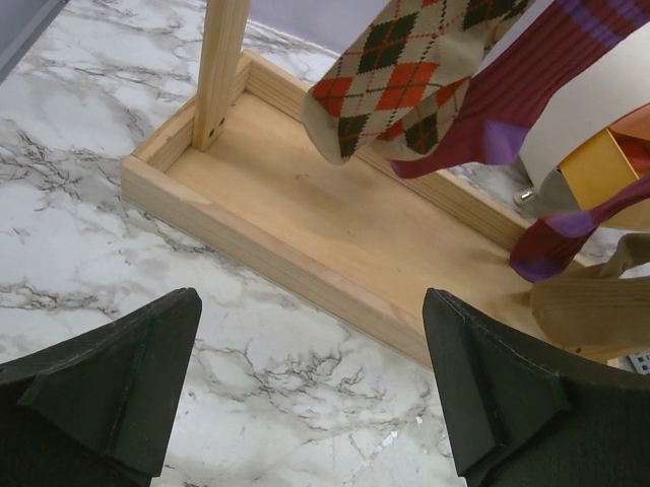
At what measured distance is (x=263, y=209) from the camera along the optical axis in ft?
1.442

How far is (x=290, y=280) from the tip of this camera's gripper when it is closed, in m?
0.247

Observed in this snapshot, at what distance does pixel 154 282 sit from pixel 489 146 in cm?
33.4

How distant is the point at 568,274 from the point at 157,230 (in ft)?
1.496

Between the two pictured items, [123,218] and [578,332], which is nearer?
[123,218]

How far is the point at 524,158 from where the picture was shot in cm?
60.4

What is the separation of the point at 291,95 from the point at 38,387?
1.579ft

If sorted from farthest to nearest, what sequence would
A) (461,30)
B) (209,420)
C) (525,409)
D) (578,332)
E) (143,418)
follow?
(578,332), (209,420), (461,30), (143,418), (525,409)

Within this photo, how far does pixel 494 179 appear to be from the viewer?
2.093 ft

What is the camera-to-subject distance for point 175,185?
362 mm

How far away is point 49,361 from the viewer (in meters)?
0.079

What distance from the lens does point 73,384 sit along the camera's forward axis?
0.076m

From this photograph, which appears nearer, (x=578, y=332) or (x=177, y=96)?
(x=578, y=332)

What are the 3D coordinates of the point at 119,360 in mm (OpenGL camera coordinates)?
(-49, -26, -93)

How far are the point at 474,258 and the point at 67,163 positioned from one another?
48.2 centimetres

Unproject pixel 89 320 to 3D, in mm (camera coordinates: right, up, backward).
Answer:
(-200, -60, -331)

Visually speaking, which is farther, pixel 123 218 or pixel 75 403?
pixel 123 218

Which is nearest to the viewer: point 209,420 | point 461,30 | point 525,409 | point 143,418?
point 525,409

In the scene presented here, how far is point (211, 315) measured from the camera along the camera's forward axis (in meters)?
0.370

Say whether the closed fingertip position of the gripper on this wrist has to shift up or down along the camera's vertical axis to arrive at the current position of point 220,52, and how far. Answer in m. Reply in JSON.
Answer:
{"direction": "up", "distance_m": 0.190}

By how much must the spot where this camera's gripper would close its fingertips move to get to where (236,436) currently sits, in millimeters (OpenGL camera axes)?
(-70, -138, -180)

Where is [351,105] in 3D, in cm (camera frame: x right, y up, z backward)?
(2.0, 12.1, -33.4)

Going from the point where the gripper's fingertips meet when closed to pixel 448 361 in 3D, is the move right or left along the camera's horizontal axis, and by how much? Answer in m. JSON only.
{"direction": "right", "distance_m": 0.044}

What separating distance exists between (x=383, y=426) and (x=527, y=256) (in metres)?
0.290

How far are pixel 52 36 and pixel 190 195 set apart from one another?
29.1cm

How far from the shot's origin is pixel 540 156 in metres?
0.560

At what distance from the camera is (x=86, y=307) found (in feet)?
1.098
